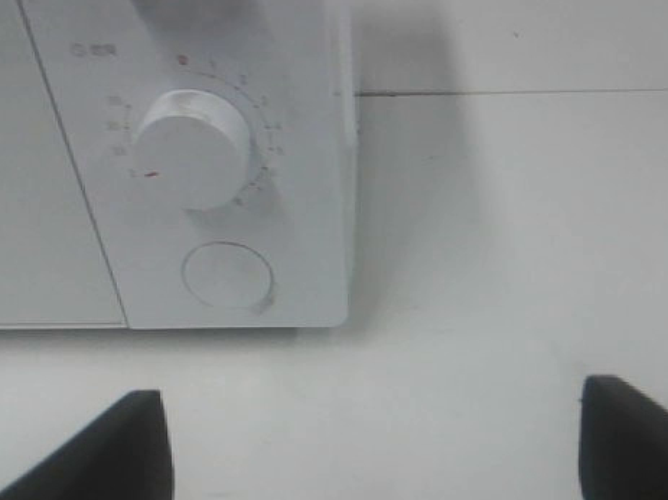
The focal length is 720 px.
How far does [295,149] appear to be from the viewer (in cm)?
24.9

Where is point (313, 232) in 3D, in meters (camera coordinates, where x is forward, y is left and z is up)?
(0.272, 0.008, 0.007)

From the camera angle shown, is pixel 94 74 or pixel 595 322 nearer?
pixel 94 74

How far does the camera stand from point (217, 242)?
27.6cm

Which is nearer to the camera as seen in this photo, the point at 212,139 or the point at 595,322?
the point at 212,139

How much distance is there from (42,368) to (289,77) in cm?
17.1

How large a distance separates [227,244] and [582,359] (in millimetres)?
161

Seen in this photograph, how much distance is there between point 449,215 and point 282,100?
0.183 metres

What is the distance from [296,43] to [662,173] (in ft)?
0.972

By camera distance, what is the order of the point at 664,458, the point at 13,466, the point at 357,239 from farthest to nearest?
the point at 357,239
the point at 13,466
the point at 664,458

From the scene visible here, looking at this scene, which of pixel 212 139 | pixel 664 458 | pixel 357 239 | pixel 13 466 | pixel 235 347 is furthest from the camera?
pixel 357 239

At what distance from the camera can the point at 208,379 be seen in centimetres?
30.6

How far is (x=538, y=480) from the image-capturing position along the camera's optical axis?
26.4 centimetres

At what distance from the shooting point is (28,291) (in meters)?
0.298

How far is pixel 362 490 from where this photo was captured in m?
0.263

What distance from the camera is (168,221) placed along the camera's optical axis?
0.890ft

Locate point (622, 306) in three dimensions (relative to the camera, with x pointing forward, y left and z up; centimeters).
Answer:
(33.9, -13.7, -2.7)

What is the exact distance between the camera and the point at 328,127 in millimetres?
244

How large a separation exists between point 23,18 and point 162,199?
0.069 meters

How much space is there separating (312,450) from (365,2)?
0.491m

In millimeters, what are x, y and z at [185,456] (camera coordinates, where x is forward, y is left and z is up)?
(276, 56, -78)

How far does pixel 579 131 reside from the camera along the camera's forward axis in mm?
474

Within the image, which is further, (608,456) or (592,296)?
(592,296)
